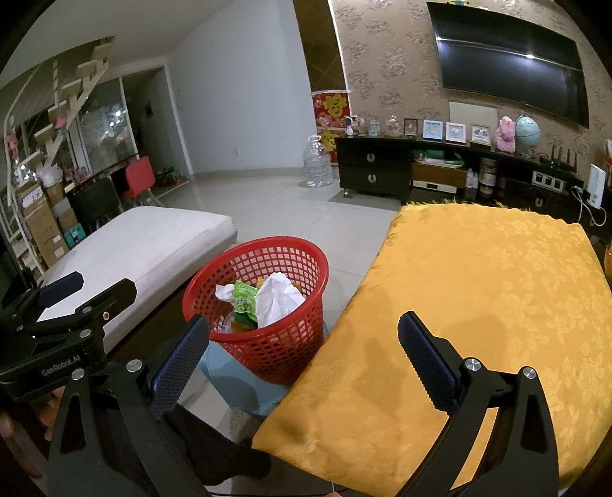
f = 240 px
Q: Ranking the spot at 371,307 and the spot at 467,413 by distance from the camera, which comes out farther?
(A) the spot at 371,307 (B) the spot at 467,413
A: A
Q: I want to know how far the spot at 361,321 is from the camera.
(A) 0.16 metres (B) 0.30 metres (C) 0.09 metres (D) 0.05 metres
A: B
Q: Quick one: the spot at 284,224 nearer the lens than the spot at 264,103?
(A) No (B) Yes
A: B
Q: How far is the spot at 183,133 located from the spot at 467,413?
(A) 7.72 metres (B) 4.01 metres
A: B
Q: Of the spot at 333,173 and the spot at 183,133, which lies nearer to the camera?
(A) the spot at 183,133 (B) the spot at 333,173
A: B
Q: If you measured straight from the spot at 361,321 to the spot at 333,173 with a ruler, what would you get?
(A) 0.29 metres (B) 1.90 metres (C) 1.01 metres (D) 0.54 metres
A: B
